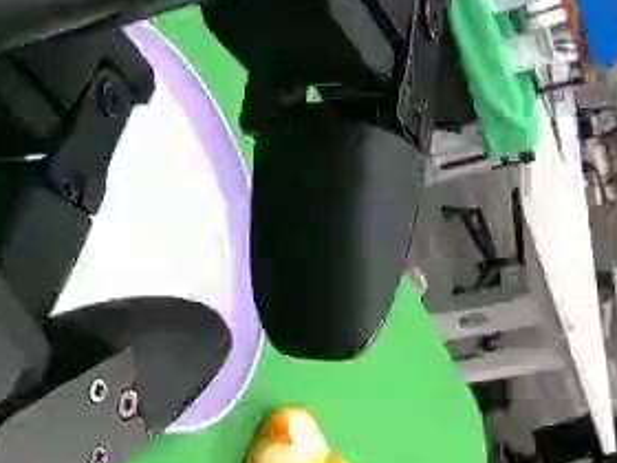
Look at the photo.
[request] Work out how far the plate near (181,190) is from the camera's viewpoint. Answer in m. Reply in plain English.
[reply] About 0.45 meters from the camera.
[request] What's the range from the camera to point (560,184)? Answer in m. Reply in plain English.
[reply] It's about 1.44 meters away.
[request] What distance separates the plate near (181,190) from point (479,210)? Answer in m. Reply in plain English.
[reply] Best guess: 3.38 meters.
